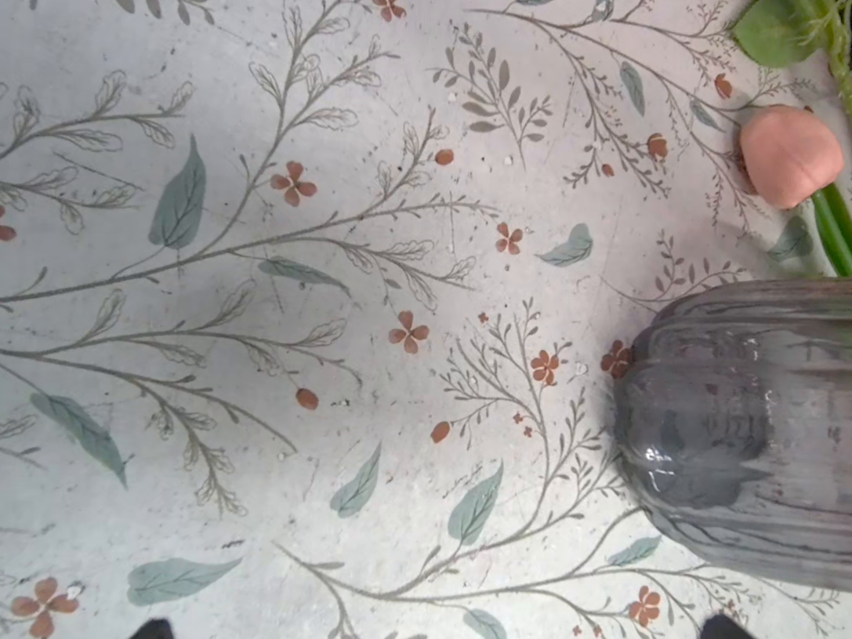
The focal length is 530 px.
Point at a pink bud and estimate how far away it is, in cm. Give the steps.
Position in the image: (788, 144)
Edge pixels: (761, 110), (814, 191)
Span in pixels = sqrt((814 - 761)^2 + (191 - 110)^2) = 97 px
Real span: about 4.2 cm
Depth = focal length * real span / span in pixels = 530 * 4.2 / 97 = 22.9 cm
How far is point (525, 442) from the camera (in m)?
0.206
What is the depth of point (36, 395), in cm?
15.3
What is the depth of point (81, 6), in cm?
16.2
